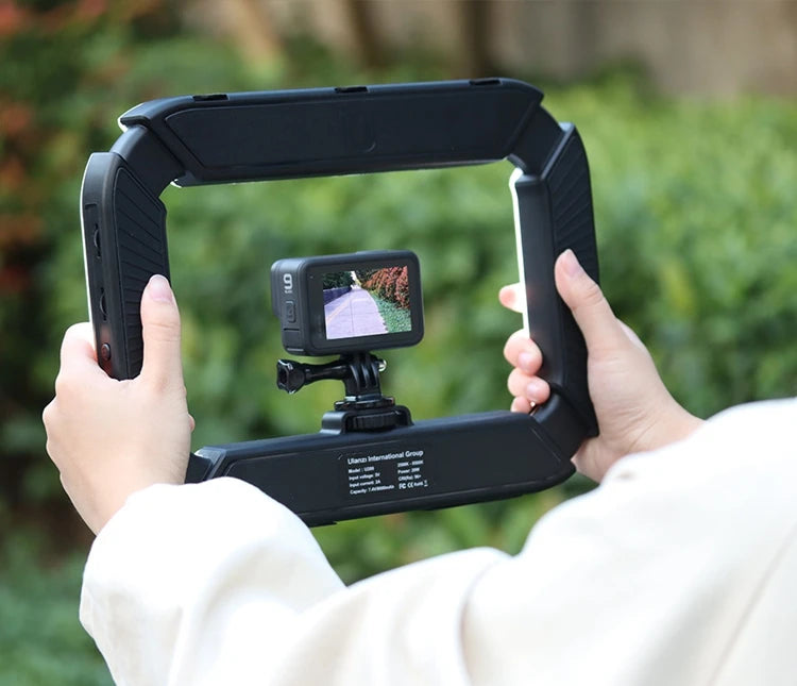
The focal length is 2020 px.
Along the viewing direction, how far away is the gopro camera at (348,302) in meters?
1.062 meters
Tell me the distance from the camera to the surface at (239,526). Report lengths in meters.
0.857 meters
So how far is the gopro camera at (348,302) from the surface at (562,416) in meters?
0.155 meters
